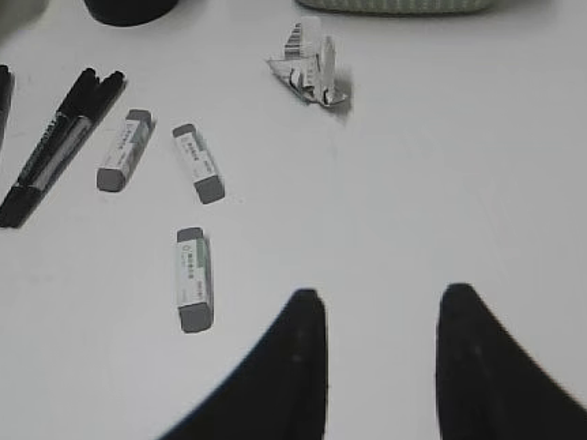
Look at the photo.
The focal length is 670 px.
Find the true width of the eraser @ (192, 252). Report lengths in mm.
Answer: 18
